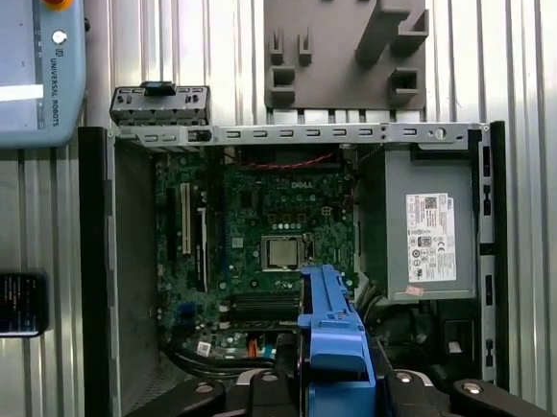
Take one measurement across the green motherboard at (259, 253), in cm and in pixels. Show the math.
Actual size: about 24.2 cm
Endpoints: (158, 255), (354, 253)
Apparent size = sqrt((354 - 158)^2 + (255 - 253)^2) = 196 px
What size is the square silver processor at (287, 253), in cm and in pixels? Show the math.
Actual size: about 5.1 cm
Endpoints: (261, 253), (303, 253)
Apparent size = 303 - 261 = 42 px
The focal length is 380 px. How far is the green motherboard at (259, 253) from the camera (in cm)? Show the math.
Distance from the camera = focal length * actual size / apparent size = 380 * 24.2 / 196 = 46.9 cm
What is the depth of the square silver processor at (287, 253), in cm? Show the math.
Distance from the camera = focal length * actual size / apparent size = 380 * 5.1 / 42 = 46.1 cm
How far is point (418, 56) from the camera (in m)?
0.49
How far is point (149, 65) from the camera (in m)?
0.48
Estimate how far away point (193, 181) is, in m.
0.47
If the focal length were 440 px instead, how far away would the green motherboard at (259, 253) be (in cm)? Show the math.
Distance from the camera = focal length * actual size / apparent size = 440 * 24.2 / 196 = 54.3 cm
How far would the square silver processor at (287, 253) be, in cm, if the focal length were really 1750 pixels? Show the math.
Distance from the camera = focal length * actual size / apparent size = 1750 * 5.1 / 42 = 212.5 cm
